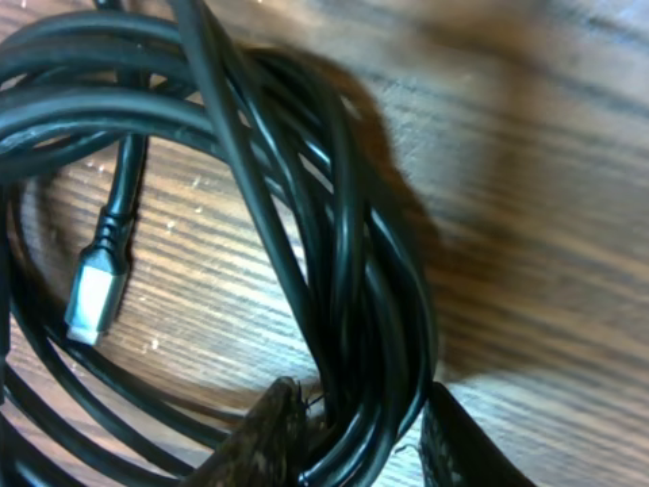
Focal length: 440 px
Question: How far is the small plug located at (104,261) from where the picture was taken in cm? Roughly is fine. Say it as you would aloud.
Answer: Eleven centimetres.

